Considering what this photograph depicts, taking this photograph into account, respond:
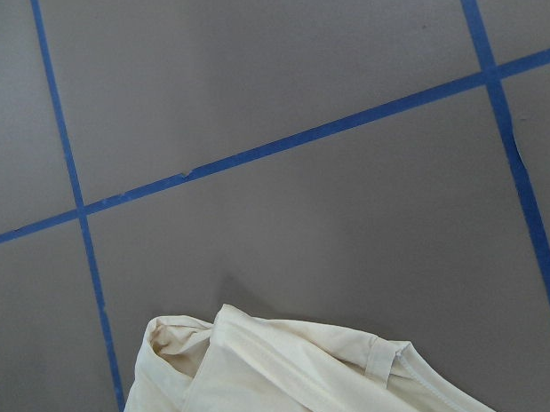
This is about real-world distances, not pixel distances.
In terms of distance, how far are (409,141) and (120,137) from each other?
10.72 inches

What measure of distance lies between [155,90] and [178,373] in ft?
0.867

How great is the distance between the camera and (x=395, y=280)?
0.321m

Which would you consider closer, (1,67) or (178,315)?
(178,315)

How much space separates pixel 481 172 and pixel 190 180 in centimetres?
24.3

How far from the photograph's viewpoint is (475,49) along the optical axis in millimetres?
300

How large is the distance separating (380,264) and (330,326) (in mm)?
65

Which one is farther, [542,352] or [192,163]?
[192,163]

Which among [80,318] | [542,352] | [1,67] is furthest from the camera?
[1,67]

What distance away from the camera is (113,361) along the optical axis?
16.26 inches

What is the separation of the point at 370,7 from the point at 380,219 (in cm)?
16.9

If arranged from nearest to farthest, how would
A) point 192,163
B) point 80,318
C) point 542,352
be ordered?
point 542,352 → point 192,163 → point 80,318

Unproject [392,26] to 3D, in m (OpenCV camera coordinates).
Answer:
(0.091, -0.140, 0.319)

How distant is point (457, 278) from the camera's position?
0.306 metres

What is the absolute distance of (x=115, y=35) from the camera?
0.408m

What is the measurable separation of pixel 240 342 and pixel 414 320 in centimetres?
14.5

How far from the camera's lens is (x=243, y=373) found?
0.355m

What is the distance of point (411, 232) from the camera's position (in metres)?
0.316

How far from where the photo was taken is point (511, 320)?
11.59 inches

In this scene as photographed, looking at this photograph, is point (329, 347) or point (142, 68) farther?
point (142, 68)

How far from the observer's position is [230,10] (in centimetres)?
36.6

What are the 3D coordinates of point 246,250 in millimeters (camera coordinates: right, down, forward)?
(-25, 40, 363)

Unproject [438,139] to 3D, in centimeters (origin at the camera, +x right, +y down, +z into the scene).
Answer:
(12.3, -5.0, 30.9)
